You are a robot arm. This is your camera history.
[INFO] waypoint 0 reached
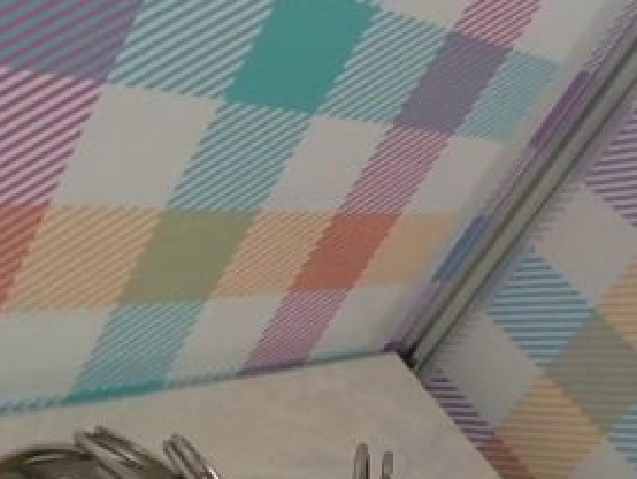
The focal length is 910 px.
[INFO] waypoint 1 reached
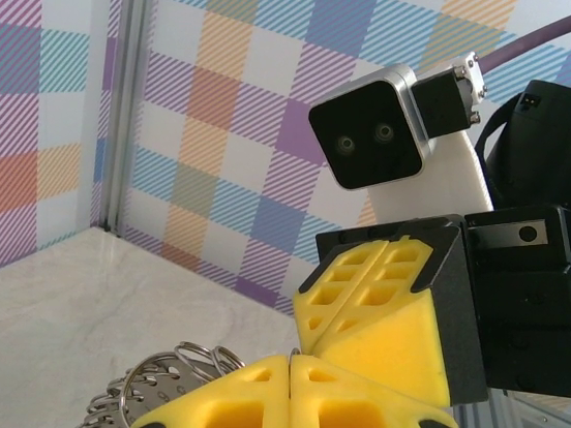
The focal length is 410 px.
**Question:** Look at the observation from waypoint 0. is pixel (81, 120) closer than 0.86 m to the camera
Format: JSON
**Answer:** {"value": true}

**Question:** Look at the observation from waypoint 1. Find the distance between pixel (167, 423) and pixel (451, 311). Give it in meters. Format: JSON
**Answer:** {"value_m": 0.091}

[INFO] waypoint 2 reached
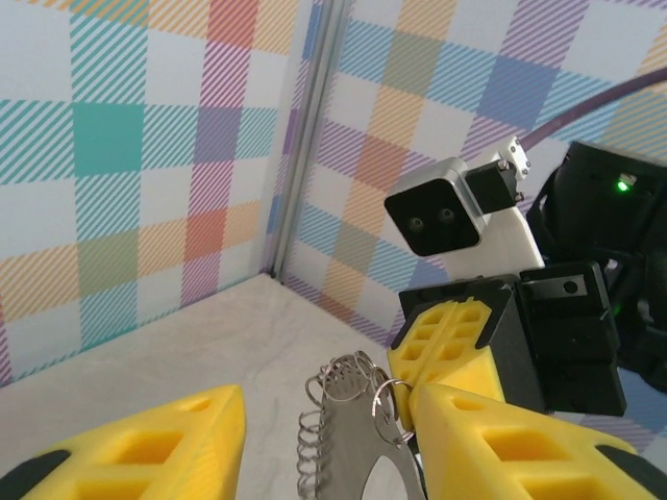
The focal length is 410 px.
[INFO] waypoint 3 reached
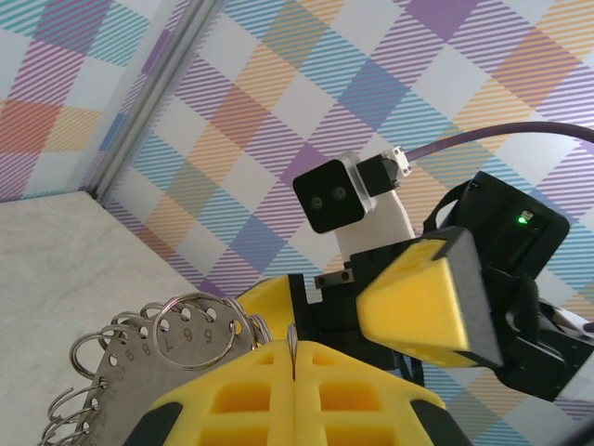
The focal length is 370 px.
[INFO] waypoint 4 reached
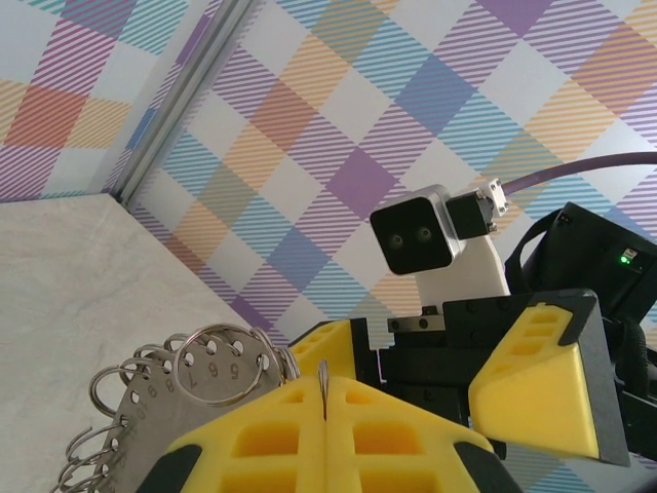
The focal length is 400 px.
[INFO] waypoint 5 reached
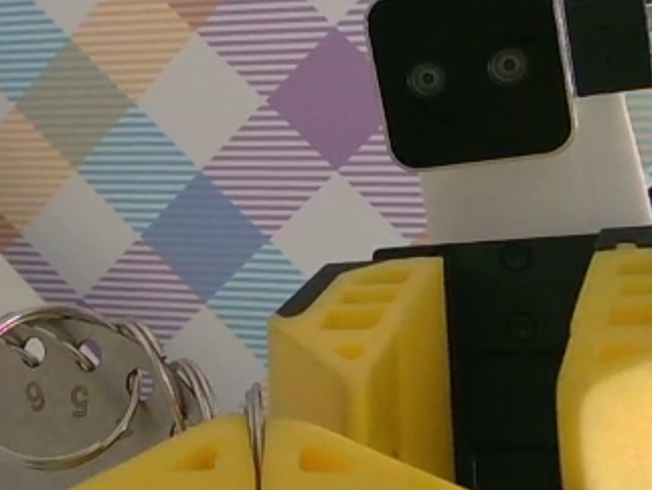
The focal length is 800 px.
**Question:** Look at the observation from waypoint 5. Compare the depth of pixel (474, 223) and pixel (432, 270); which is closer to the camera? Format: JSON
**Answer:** {"value": "pixel (432, 270)"}

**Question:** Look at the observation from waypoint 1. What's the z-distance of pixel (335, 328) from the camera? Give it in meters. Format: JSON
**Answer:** {"value_m": 0.114}

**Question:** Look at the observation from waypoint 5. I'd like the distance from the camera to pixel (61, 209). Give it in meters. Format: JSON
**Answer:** {"value_m": 0.744}

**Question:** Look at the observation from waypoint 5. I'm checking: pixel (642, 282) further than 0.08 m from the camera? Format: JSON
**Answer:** {"value": true}

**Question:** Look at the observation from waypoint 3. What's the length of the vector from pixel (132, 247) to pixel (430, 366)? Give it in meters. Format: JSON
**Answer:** {"value_m": 0.608}

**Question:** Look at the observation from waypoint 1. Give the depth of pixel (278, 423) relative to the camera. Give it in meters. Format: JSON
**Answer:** {"value_m": 0.063}

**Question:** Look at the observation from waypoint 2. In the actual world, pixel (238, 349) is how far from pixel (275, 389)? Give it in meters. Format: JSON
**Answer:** {"value_m": 0.097}

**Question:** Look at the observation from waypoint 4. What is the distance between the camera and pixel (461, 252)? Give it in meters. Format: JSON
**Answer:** {"value_m": 0.215}

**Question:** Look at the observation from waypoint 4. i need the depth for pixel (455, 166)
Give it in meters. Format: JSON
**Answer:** {"value_m": 0.630}

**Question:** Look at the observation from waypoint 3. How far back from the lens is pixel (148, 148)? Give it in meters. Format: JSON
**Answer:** {"value_m": 0.745}

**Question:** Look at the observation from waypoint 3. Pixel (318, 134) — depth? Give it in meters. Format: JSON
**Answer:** {"value_m": 0.663}

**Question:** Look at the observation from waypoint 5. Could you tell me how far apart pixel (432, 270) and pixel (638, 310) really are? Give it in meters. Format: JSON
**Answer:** {"value_m": 0.045}

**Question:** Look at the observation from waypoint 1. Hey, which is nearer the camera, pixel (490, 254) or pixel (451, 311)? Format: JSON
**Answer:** {"value": "pixel (451, 311)"}

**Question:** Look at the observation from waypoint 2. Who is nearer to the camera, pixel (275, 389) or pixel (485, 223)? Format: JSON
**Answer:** {"value": "pixel (485, 223)"}

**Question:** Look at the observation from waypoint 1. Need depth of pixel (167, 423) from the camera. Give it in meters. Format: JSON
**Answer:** {"value_m": 0.063}

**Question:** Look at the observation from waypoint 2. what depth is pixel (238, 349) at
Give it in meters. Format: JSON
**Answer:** {"value_m": 0.661}

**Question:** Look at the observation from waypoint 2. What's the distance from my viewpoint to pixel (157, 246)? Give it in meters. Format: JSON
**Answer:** {"value_m": 0.635}

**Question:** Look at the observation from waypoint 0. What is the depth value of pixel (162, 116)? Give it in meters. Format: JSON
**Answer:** {"value_m": 0.551}

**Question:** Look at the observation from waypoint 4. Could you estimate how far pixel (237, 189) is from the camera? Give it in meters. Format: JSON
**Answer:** {"value_m": 0.729}

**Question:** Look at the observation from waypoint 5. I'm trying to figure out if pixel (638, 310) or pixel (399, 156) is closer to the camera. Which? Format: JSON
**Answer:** {"value": "pixel (638, 310)"}

